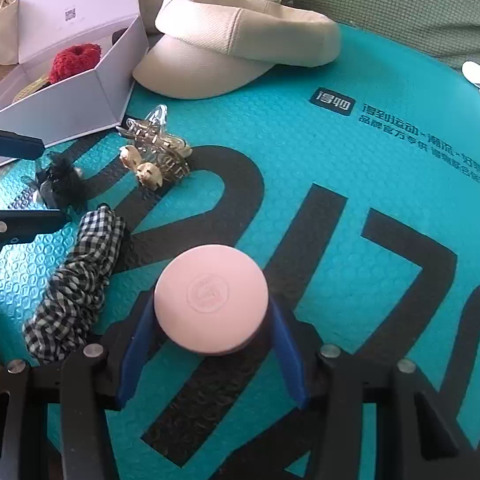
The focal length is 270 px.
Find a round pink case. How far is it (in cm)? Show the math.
Position in the image: (210, 296)
Opposite edges: (160, 276), (261, 321)
Size in the image = √((261 - 160)² + (321 - 276)²) = 111 px
Physical size ≈ 4.8 cm
Distance = focal length · physical size / size in the image = 270 · 4.8 / 111 = 11.7 cm
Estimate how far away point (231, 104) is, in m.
0.216
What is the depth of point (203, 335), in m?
0.103
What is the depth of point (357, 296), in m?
0.119
